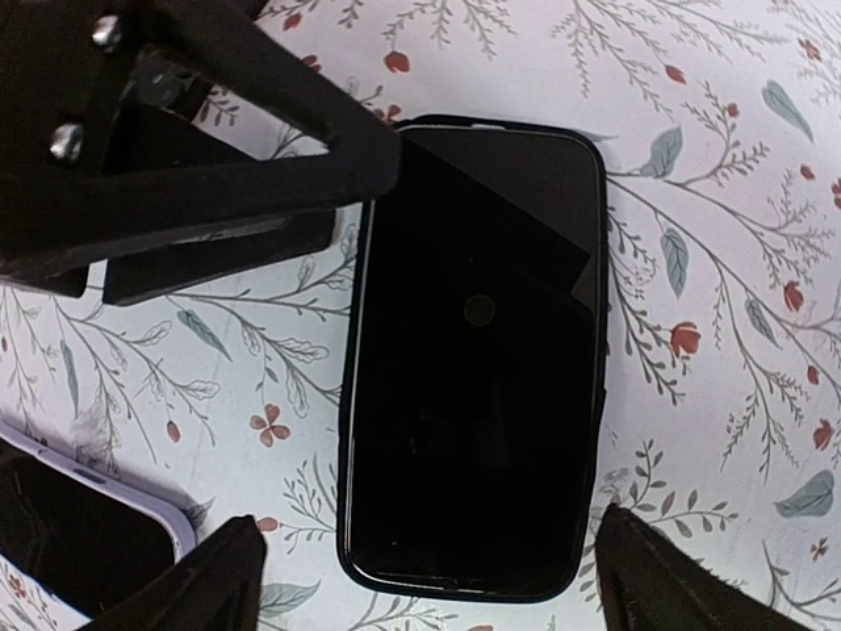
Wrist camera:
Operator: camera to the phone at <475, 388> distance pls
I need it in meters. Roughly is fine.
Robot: 0.13 meters
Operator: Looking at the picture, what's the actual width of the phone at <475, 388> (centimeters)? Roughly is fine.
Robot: 8 centimeters
